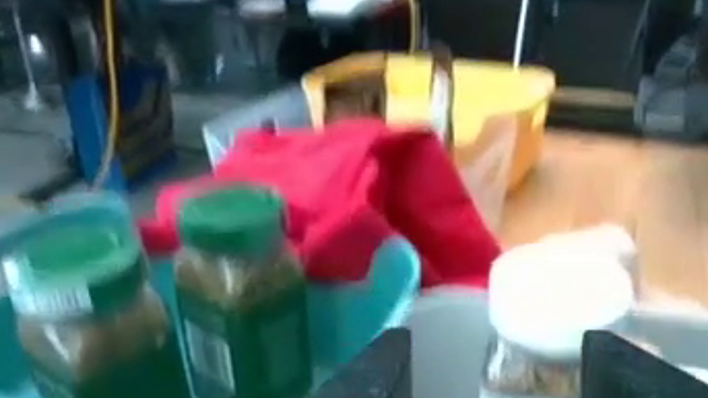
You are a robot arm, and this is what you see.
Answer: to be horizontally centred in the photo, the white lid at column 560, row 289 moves left.
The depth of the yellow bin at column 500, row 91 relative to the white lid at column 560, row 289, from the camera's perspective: farther.
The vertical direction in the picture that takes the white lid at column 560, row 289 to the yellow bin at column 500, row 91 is up.
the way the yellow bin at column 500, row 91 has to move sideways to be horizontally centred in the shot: left.
